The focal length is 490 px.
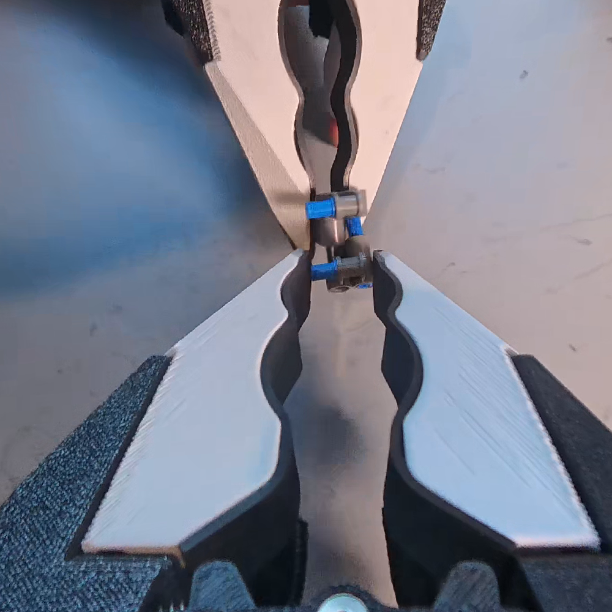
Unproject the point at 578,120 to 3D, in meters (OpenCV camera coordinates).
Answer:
(0.120, -0.081, 0.205)

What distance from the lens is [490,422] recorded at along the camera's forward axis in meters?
0.078

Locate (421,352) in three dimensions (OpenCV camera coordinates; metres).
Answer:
(0.023, 0.009, 0.094)

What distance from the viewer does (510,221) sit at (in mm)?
189

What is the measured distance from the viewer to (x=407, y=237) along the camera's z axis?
18.8cm

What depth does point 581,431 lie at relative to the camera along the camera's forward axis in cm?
7.5

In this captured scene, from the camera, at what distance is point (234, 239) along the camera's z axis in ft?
0.624

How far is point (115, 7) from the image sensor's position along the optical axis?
0.769 feet

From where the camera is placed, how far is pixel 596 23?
8.85 inches

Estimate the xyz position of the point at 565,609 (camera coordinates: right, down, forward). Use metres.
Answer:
(0.030, 0.035, 0.054)

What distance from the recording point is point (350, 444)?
162mm

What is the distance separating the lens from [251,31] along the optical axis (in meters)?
0.136
